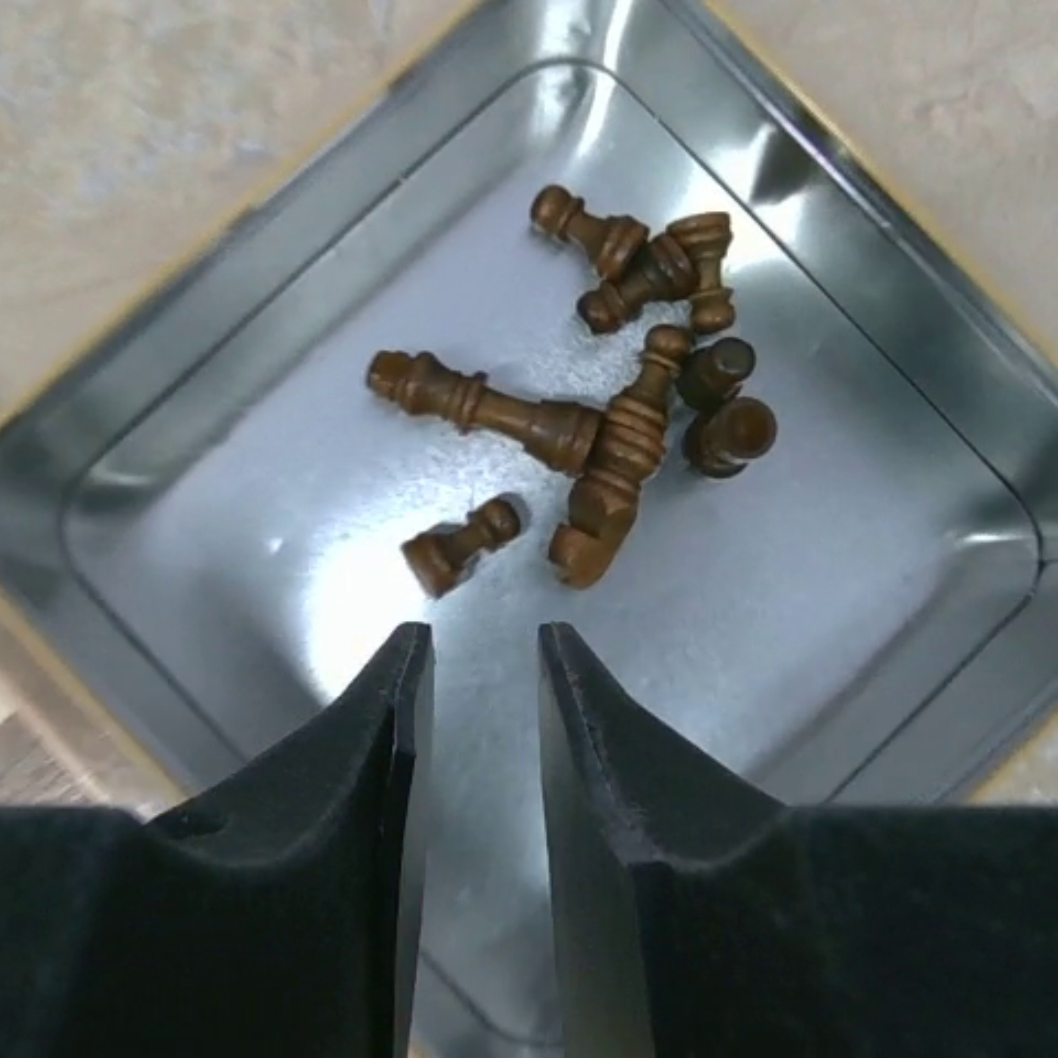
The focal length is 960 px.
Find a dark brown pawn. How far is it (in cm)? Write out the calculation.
Position in the image: (439, 552)
Edges: (414, 574), (516, 513)
Apparent size = √((516 - 414)² + (574 - 513)²) = 119 px
Physical size ≈ 2.8 cm
Distance = focal length × physical size / apparent size = 960 × 2.8 / 119 = 22.6 cm
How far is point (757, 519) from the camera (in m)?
0.235
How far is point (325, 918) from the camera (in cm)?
6.1
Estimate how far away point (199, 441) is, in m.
0.233
